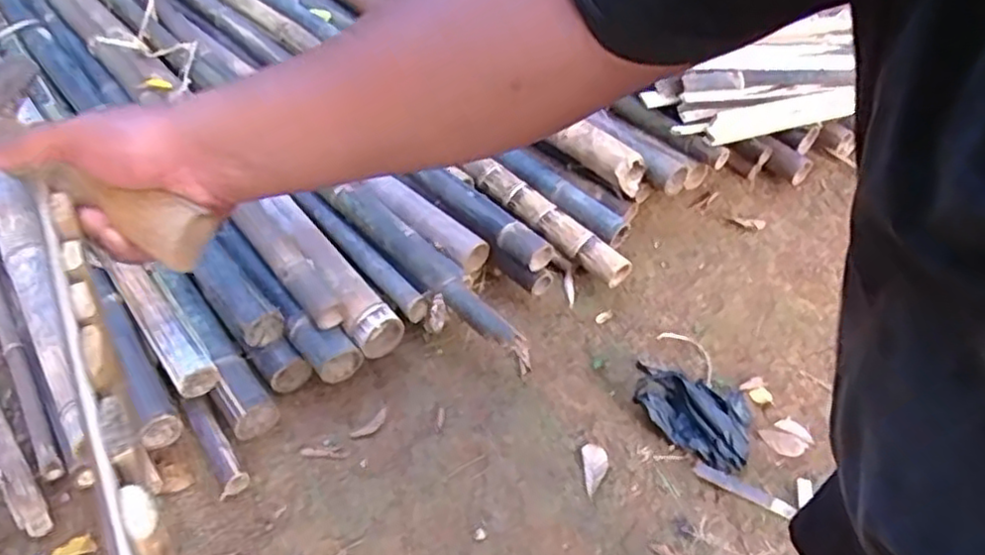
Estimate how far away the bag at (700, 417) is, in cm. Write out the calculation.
Opposite edges: (632, 398), (749, 438)
Actual span: about 24.2 cm
Apparent span = sqrt((749 - 632)^2 + (438 - 398)^2) = 124 px
Focal length: about 700 px
Distance from the camera = focal length * actual span / apparent span = 700 * 24.2 / 124 = 136.6 cm
